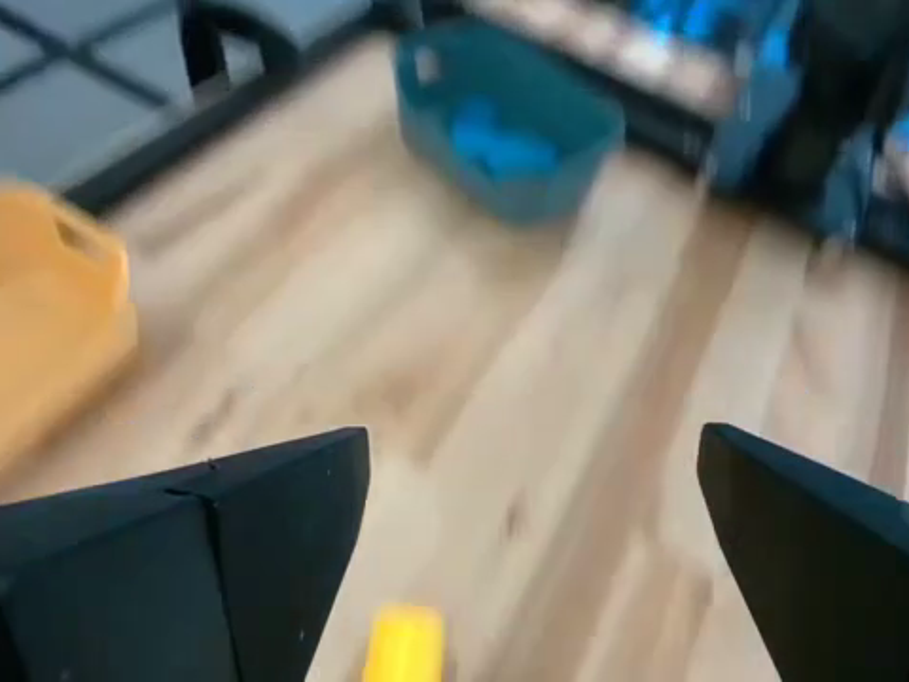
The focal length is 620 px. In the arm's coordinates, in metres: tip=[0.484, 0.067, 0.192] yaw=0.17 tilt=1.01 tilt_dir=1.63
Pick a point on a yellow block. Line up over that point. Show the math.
Yellow block: at (406, 646)
Spot straight below the gripper: (430, 648)
Error right in the image ≈ -0.010 m
Error up in the image ≈ 0.001 m
Image right, in the arm's axes = (cos(yaw), sin(yaw)) = (cos(0.17), sin(0.17)) = (0.986, 0.169)
Image up, in the arm's axes = (-sin(yaw), cos(yaw)) = (-0.169, 0.986)
Move = error right × image right + error up × image up = -0.010 × (0.986, 0.169) + 0.001 × (-0.169, 0.986) = (-0.010, -0.001) m
Goal = tip + move = (0.484, 0.067) + (-0.010, -0.001) = (0.474, 0.066) m
Length of the move = √((-0.010)² + (-0.001)²) = 0.010 m
Lined up already (within 0.02 m)? 0.010 < 0.02, so yes
